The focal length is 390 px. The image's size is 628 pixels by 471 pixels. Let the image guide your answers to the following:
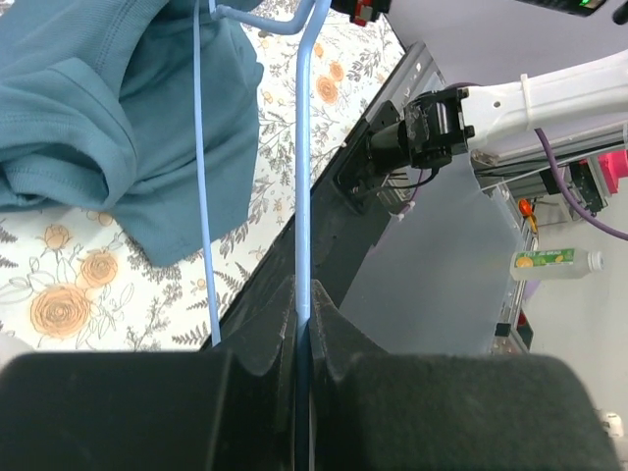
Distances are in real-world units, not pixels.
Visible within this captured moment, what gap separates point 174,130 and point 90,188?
0.10 meters

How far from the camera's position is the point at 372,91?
1.938 ft

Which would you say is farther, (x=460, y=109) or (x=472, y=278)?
(x=472, y=278)

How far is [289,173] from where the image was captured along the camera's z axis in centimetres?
45.9

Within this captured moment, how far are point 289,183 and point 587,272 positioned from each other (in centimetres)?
64.3

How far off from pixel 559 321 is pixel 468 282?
190.0 cm

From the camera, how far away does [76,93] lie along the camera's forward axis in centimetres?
25.4

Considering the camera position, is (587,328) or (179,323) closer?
(179,323)

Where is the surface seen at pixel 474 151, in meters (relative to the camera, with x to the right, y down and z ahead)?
(0.349, -0.181, 0.794)

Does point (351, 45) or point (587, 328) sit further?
point (587, 328)

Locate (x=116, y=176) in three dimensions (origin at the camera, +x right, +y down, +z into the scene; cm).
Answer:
(-12.6, -4.2, 25.4)

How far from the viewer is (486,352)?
0.72 metres

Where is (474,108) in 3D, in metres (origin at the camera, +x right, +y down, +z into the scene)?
(0.188, -0.146, 0.427)

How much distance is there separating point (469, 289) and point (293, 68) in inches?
19.72

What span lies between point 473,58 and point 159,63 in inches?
22.97

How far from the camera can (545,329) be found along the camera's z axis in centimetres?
219.9

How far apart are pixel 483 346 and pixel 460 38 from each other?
0.56m

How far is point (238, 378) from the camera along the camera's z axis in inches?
1.41

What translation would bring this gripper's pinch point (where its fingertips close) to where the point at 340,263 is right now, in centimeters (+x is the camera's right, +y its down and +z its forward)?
(4.4, 1.3, 34.5)

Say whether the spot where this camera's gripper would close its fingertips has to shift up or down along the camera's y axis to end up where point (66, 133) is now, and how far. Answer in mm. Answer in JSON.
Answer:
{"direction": "up", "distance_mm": 85}

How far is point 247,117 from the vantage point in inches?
16.16

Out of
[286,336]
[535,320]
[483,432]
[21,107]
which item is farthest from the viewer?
[535,320]

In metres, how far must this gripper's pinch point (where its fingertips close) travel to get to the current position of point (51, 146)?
0.21

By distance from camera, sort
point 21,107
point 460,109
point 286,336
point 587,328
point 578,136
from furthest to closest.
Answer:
point 587,328 → point 578,136 → point 460,109 → point 21,107 → point 286,336

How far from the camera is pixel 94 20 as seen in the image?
0.902 feet

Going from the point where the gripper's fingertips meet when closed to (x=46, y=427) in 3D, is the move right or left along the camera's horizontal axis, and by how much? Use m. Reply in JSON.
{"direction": "left", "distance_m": 0.019}

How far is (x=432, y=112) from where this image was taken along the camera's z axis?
0.45 metres
